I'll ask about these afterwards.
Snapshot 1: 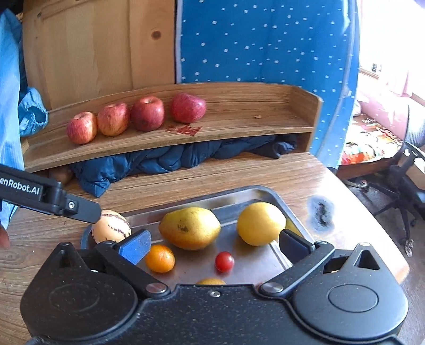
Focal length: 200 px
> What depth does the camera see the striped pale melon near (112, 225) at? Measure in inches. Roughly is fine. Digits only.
8
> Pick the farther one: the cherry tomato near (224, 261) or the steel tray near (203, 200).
steel tray
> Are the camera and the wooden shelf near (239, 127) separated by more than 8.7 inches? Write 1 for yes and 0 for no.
1
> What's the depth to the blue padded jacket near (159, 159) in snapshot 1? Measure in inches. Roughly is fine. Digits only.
14
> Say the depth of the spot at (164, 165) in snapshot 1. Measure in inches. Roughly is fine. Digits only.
14
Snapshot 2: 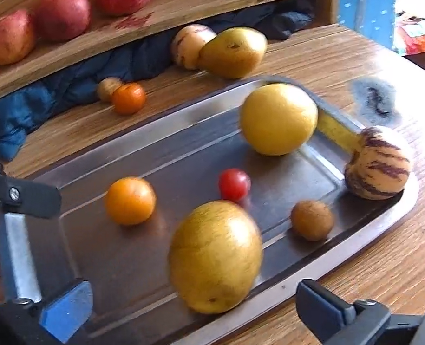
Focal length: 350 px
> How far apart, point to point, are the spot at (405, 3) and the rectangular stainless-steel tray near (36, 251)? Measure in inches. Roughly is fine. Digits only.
68
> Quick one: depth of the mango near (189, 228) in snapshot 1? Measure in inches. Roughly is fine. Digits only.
9
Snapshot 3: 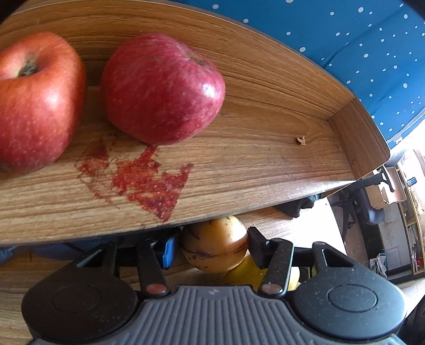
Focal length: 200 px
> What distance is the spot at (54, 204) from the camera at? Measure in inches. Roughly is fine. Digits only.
3
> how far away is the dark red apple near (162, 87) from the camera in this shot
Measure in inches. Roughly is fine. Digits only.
3
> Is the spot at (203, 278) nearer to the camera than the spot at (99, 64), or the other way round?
spot at (99, 64)
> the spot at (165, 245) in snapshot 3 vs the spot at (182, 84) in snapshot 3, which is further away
spot at (165, 245) in snapshot 3
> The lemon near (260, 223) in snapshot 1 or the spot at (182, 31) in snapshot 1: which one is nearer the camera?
lemon near (260, 223) in snapshot 1
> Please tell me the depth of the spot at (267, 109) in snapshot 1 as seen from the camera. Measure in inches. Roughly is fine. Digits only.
18
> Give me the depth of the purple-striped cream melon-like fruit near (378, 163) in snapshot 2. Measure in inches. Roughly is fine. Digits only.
8
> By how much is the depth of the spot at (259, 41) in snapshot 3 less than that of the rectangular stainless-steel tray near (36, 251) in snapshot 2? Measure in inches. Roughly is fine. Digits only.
5
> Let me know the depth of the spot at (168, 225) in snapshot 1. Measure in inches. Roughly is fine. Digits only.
9
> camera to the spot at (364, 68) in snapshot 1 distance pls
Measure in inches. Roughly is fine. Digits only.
68
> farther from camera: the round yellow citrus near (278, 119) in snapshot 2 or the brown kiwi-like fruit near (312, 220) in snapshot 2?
round yellow citrus
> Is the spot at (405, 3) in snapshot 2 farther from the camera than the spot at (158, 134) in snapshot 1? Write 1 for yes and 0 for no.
1
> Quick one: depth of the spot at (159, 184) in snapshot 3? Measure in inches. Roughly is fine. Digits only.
4
